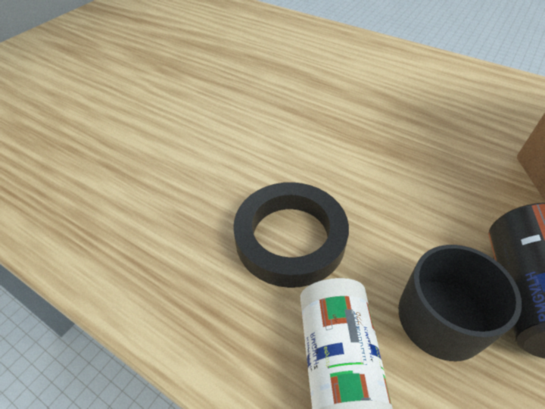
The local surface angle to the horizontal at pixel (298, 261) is 0°.
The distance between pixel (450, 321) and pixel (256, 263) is 17.5 centimetres.
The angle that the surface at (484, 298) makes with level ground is 88°.
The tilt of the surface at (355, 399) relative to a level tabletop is 4°.
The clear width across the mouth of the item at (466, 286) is 7.0 centimetres.
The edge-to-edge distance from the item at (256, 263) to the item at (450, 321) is 6.1 centimetres.
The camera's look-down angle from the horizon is 50°.
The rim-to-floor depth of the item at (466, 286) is 5.4 centimetres.
